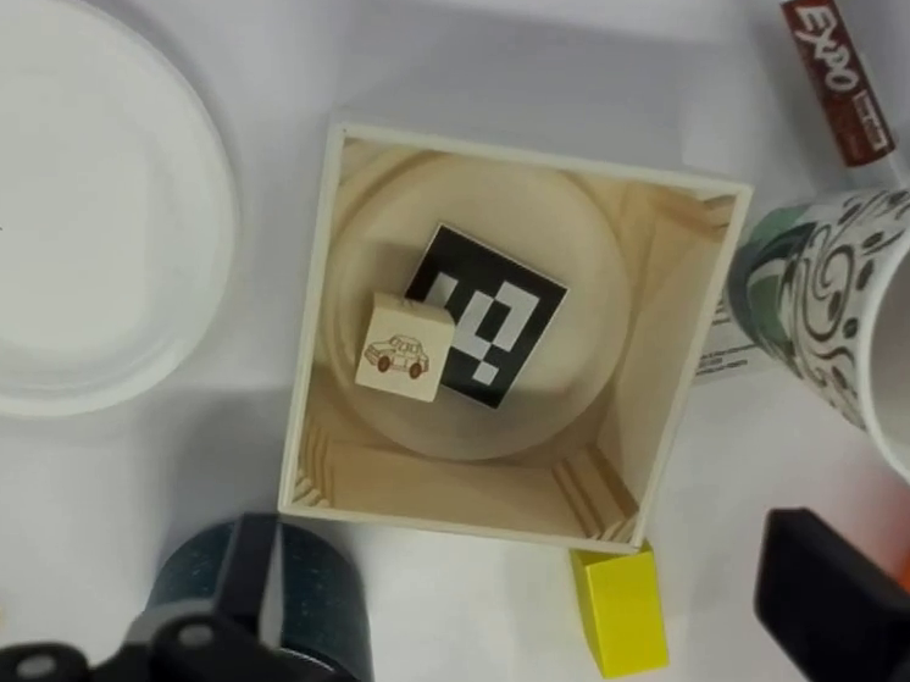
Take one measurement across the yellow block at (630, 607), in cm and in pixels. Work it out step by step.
True size ~ 3.4 cm
Endpoints: (580, 616), (661, 603)
Size in pixels = sqrt((661 - 580)**2 + (616 - 603)**2) = 82 px
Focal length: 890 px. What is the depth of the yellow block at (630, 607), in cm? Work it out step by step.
Depth = focal length * true size / size in pixels = 890 * 3.4 / 82 = 36.9 cm
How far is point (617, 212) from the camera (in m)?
0.325
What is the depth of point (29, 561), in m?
0.386
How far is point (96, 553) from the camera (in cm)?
38.5
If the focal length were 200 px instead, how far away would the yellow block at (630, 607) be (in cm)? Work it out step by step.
Depth = focal length * true size / size in pixels = 200 * 3.4 / 82 = 8.3 cm
